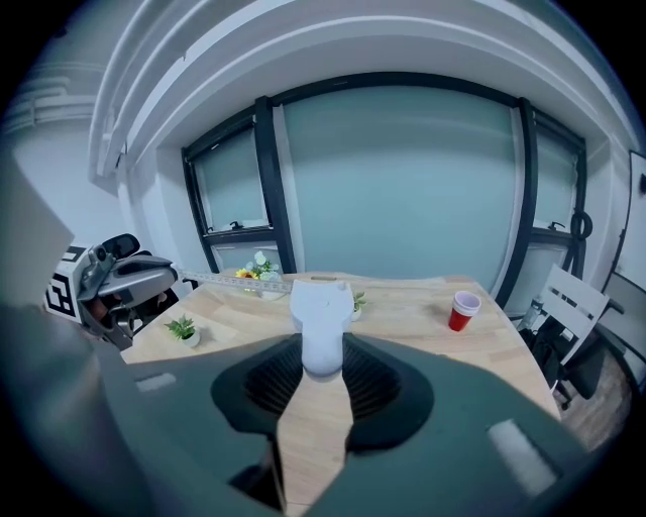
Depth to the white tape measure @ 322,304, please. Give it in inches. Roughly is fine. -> about 5 in
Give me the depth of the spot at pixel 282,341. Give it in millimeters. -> about 95 mm
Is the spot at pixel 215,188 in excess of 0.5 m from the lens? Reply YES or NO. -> YES
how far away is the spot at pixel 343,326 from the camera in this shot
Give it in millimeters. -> about 111 mm
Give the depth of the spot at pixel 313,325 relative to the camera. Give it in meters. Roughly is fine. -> about 0.11 m
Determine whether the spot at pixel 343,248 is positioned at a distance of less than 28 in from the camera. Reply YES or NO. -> NO
